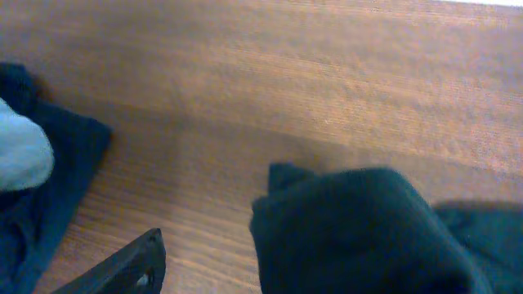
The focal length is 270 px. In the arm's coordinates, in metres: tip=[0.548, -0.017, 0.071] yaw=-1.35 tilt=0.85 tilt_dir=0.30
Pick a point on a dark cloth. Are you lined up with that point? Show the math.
Dark cloth: at (37, 209)
Where the gripper would land, going straight down: (271, 247)
Error right in the picture ~ -0.142 m
Error up in the picture ~ 0.019 m
Picture right, in the arm's axes = (cos(yaw), sin(yaw)) = (cos(-1.35), sin(-1.35)) = (0.219, -0.976)
Picture up, in the arm's axes = (-sin(yaw), cos(yaw)) = (0.976, 0.219)
Move = error right * picture right + error up * picture up = -0.142 * (0.219, -0.976) + 0.019 * (0.976, 0.219) = (-0.013, 0.143) m
Target = tip + move = (0.548, -0.017) + (-0.013, 0.143) = (0.535, 0.126) m
Length of the move = sqrt((-0.013)**2 + 0.143**2) = 0.144 m
Lined up (within 0.02 m)? 0.144 >= 0.02, so no
